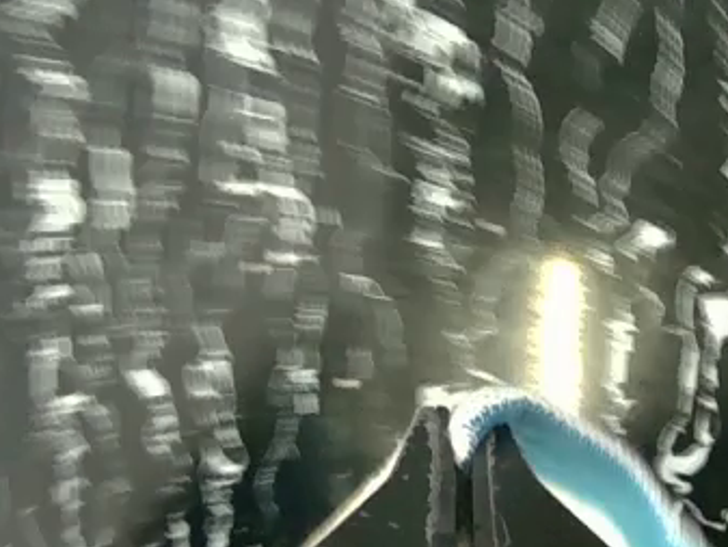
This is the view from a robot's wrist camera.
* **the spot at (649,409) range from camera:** 39.4cm.
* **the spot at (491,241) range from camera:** 43.5cm.
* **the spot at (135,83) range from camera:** 56.5cm.
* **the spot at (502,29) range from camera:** 42.5cm.
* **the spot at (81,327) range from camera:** 60.8cm.
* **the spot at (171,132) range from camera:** 55.0cm.
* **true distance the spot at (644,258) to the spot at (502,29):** 13.6cm.
